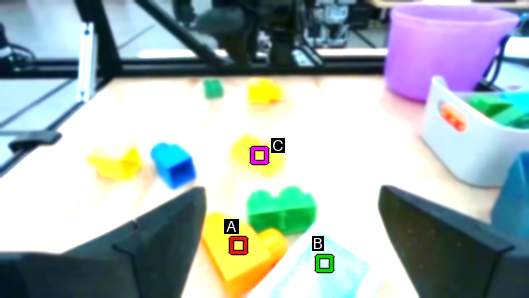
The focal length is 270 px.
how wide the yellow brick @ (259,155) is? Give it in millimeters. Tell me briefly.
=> roughly 37 mm
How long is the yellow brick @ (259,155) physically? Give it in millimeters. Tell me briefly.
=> around 70 mm
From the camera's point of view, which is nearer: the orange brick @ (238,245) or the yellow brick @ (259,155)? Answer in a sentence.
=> The orange brick is nearer.
